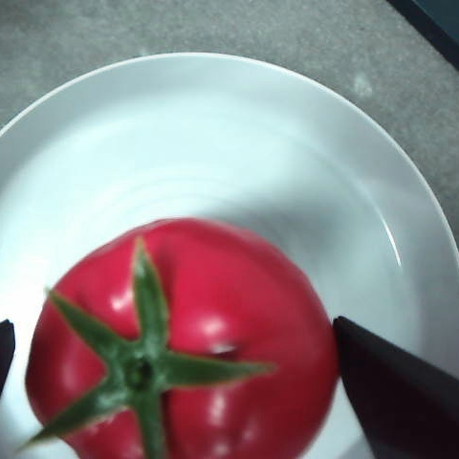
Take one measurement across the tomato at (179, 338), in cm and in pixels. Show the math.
True size: about 6.7 cm
Endpoints: (32, 338), (333, 338)
Size in pixels = 333 - 32 = 301 px
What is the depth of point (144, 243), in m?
0.096
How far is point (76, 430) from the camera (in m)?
0.085
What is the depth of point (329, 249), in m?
0.164
